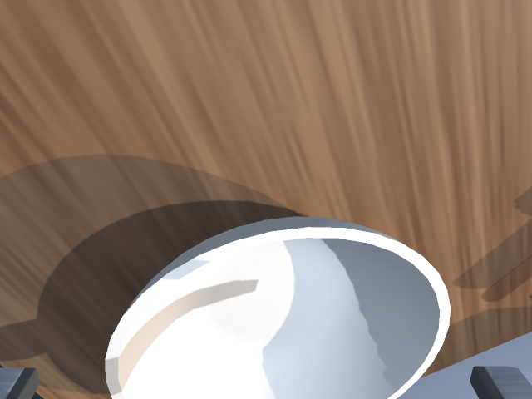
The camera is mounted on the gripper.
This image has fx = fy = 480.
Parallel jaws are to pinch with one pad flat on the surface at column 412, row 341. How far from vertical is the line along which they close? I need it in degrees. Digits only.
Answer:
64
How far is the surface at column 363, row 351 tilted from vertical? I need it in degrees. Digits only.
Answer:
40
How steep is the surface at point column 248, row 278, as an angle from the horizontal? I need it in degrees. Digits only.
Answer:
0
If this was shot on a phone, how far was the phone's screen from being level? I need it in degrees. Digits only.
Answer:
38
